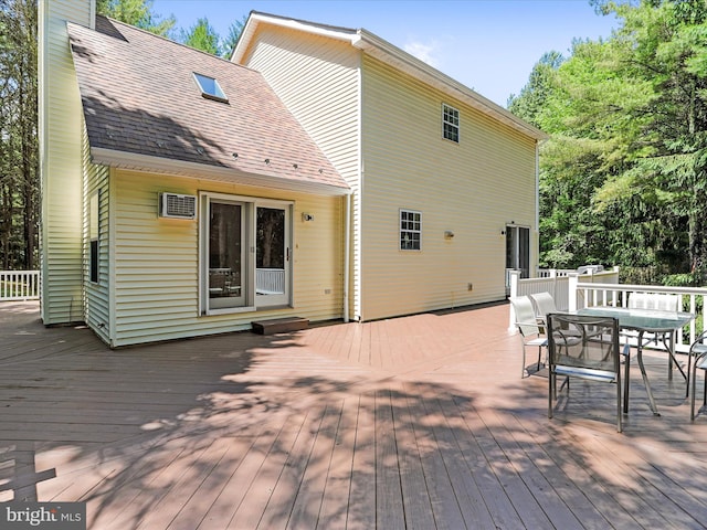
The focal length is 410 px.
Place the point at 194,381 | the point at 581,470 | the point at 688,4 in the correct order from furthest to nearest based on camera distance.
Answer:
1. the point at 688,4
2. the point at 194,381
3. the point at 581,470

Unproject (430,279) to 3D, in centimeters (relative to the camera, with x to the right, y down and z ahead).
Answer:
(185, 36, 983)

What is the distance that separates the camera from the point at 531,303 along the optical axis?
511cm

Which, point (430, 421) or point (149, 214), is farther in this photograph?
point (149, 214)

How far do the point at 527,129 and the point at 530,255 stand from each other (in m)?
4.02

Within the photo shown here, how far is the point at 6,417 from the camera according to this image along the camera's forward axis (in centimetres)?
344

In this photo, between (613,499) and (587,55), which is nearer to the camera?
(613,499)

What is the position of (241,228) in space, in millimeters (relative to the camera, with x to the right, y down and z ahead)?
(-1993, -658, 7258)

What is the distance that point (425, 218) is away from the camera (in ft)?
31.6

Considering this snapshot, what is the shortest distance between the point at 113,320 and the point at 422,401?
460 centimetres

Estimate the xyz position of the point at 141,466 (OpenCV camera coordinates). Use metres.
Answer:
(-1.36, 1.30, 2.63)

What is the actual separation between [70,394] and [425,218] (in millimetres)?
7564

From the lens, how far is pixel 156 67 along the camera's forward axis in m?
8.29

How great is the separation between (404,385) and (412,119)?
6821 mm

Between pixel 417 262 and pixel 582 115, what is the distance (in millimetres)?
9426

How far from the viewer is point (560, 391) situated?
411 cm

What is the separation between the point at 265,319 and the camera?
7.43m

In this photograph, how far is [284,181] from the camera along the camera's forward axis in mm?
7242

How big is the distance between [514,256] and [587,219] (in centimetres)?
952

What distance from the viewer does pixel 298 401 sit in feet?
12.6

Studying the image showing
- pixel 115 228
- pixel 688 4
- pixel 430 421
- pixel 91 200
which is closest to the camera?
pixel 430 421

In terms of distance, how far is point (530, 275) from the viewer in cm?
1345

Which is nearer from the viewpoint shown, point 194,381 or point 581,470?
point 581,470
